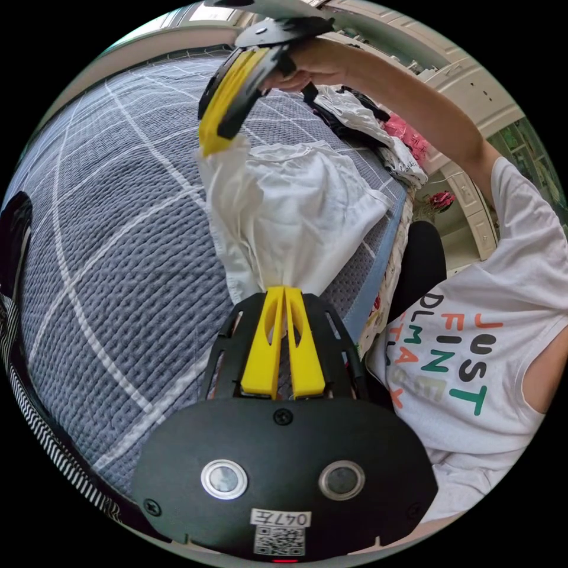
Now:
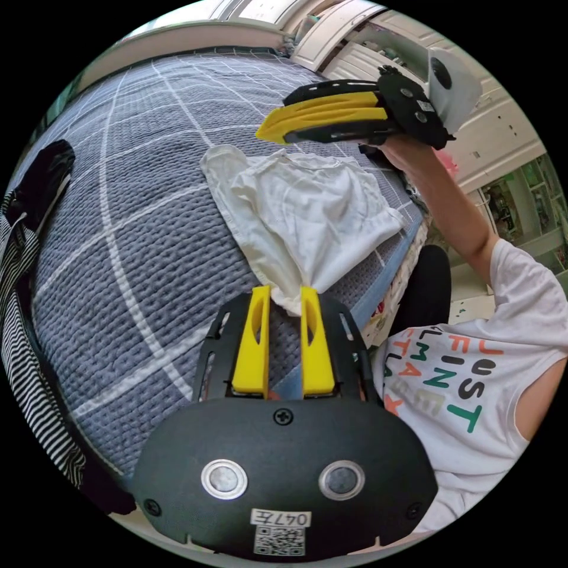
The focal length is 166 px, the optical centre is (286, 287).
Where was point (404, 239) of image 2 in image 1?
[392, 221]
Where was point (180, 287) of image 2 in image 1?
[149, 338]
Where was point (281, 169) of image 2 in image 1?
[243, 168]
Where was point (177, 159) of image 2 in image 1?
[125, 183]
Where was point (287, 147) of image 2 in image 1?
[248, 141]
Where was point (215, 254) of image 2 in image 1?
[177, 291]
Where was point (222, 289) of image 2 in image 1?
[193, 330]
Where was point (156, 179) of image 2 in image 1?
[105, 214]
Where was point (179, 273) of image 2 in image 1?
[144, 321]
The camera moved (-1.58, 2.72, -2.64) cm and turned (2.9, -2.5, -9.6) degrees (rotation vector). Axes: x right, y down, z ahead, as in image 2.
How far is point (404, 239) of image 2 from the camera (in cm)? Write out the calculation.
Match in image 1: (392, 221)
Lens distortion: too large to triangulate
Estimated depth ≈ 35.7 cm
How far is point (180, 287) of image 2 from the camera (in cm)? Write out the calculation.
Match in image 1: (149, 338)
Lens distortion: too large to triangulate
Estimated depth ≈ 13.3 cm
